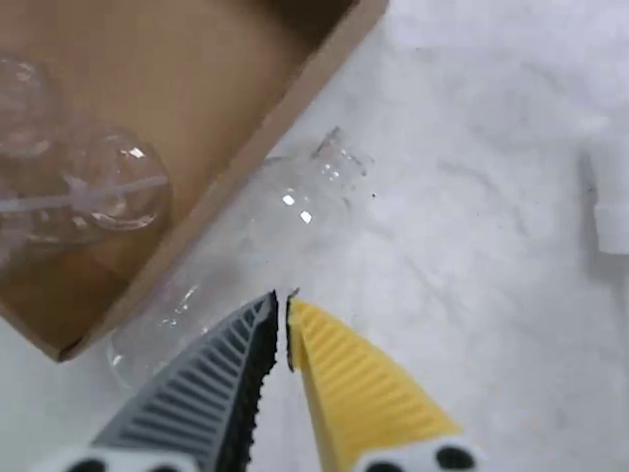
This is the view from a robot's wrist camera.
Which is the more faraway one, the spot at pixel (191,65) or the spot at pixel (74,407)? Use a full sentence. Comparing how far the spot at pixel (191,65) and the spot at pixel (74,407) are from the camera, the farther is the spot at pixel (74,407).
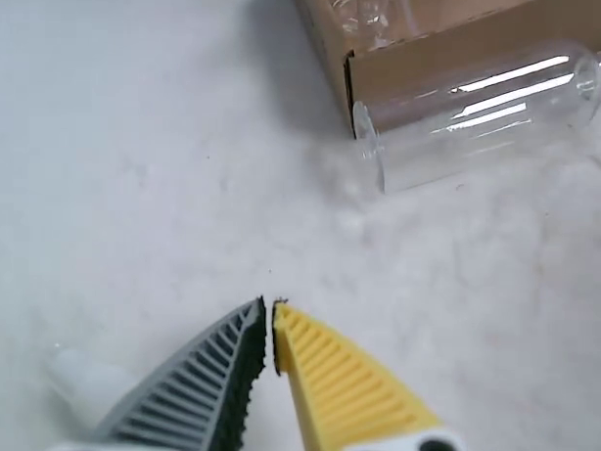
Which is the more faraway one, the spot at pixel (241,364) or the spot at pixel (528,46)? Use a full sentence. Comparing how far the spot at pixel (241,364) and the spot at pixel (528,46) are from the camera, the farther is the spot at pixel (528,46).
